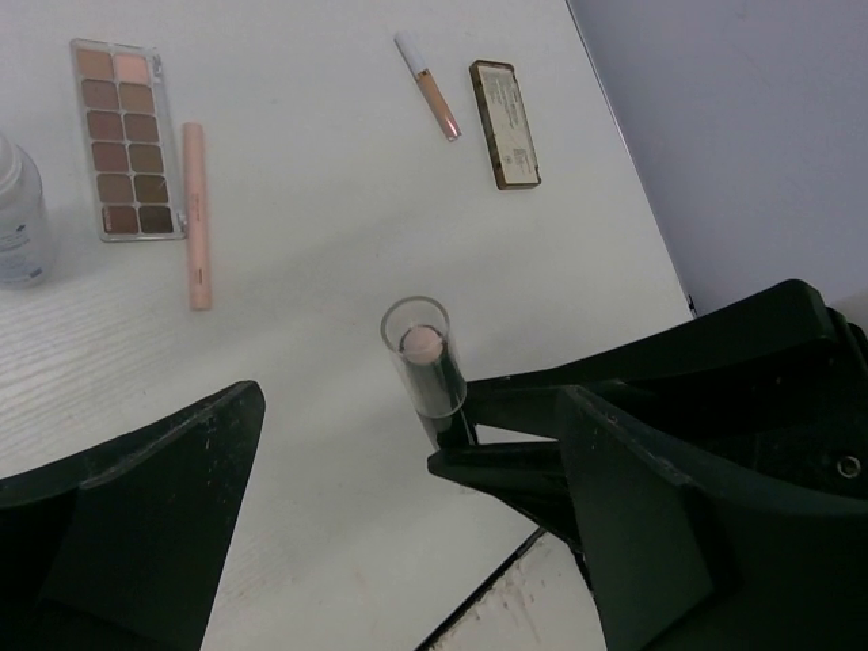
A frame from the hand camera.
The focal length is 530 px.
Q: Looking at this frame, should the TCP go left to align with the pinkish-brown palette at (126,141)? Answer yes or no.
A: yes
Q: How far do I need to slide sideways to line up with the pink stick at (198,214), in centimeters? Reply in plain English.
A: Measured sideways from the fingers, the position of the pink stick at (198,214) is 15.1 centimeters to the left.
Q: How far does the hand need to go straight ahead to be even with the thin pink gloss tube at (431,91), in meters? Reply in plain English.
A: Moving straight along its axis, the tool tip reaches the level of the thin pink gloss tube at (431,91) after 0.393 meters.
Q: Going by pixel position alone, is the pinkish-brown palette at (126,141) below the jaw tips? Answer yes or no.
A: No.
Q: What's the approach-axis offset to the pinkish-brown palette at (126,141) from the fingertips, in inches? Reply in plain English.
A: Measured along the approach axis, the fingertips are short of the pinkish-brown palette at (126,141) by 9.1 inches.
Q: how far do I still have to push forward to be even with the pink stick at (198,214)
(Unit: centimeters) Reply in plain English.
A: Along where the gripper points, the separation between its tips and the pink stick at (198,214) is 20.5 centimeters.
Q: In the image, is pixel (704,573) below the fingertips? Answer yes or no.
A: Yes.
